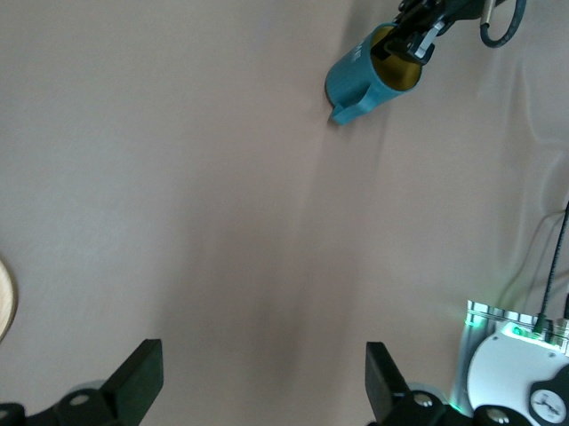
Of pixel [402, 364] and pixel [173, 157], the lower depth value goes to pixel [173, 157].
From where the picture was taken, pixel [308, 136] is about 17.8 in away.
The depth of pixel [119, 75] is 14.4 in.
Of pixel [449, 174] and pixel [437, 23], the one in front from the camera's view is pixel [437, 23].
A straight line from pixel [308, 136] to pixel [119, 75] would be 9.0 in long.
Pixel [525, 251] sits 24.3 in from the camera.
